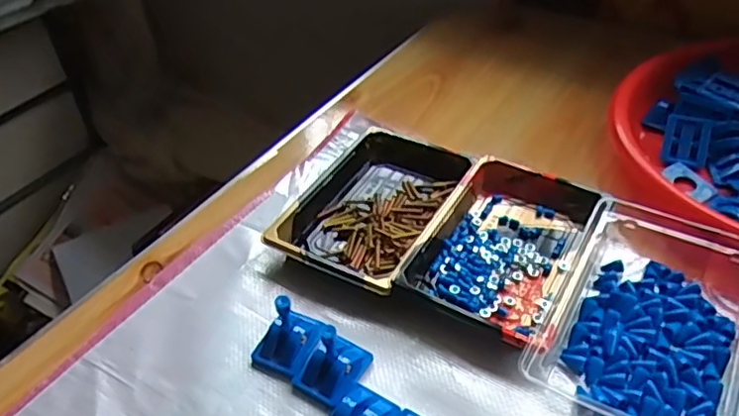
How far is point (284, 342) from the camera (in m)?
0.378
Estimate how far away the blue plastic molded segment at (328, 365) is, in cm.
38.8
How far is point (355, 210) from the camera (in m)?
0.485
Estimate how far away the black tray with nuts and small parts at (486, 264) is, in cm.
45.1
